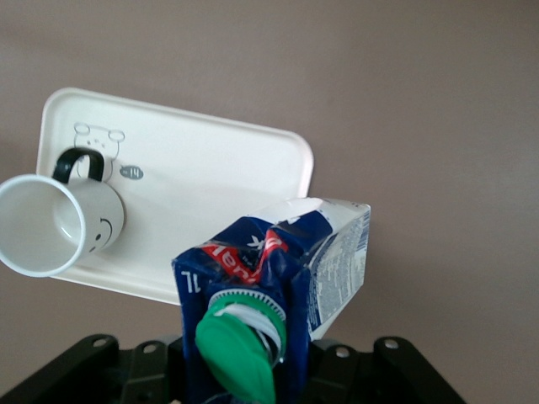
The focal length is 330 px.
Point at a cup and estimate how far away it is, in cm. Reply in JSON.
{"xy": [56, 222], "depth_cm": 35.7}
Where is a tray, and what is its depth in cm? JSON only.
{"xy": [188, 172], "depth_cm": 37.5}
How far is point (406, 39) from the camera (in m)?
0.352
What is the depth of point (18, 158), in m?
0.384
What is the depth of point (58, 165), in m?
0.301
